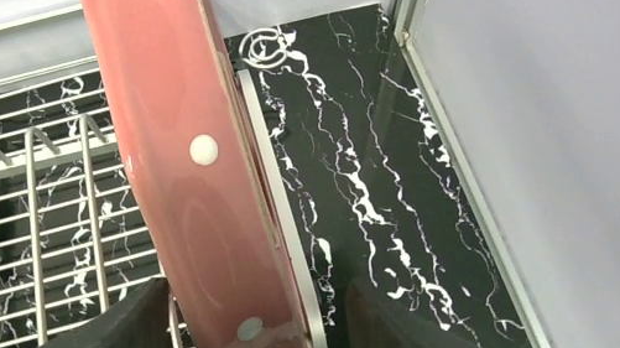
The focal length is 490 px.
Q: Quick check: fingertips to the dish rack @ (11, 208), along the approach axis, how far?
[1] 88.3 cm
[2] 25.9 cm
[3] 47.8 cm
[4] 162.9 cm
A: 2
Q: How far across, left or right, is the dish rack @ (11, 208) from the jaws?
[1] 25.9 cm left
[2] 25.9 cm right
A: 1
